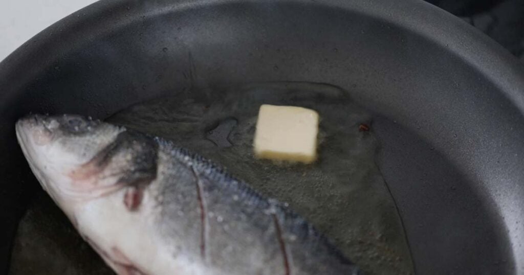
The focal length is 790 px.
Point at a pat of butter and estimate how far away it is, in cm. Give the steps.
Location: (286, 133)
Edges: (256, 130), (315, 138)
Span in pixels = √((315 − 256)² + (138 − 130)²) = 60 px
Physical span ≈ 3.0 cm
Depth = focal length × physical span ÷ span in pixels = 790 × 3.0 ÷ 60 = 39.5 cm
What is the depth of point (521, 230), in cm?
36.3
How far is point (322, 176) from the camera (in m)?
0.39
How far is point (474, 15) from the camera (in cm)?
49.2
